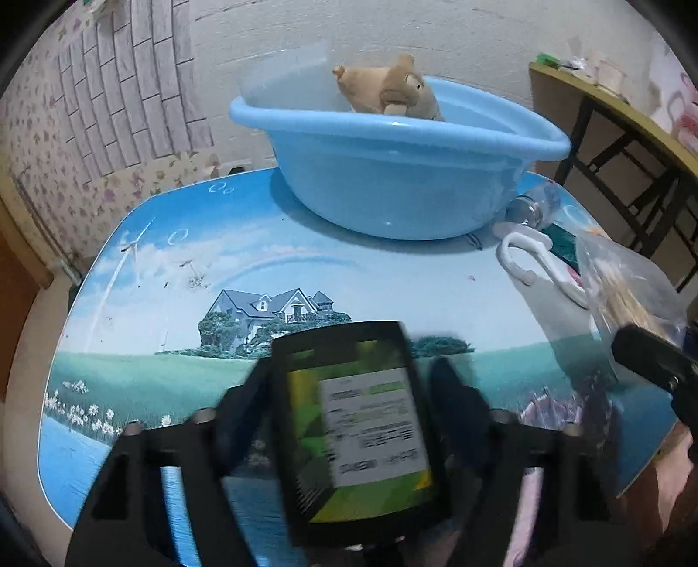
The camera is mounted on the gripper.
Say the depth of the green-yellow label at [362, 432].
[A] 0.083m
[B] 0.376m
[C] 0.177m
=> [A] 0.083m
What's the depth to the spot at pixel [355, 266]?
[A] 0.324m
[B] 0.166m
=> [B] 0.166m
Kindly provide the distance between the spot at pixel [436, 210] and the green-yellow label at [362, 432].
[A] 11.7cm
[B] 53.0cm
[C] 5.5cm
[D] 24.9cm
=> [A] 11.7cm
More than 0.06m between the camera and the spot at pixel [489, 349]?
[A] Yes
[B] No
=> [A] Yes
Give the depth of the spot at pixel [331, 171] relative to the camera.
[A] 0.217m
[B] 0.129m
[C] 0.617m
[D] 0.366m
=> [B] 0.129m
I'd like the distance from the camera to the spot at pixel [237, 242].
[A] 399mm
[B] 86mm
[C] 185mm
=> [C] 185mm
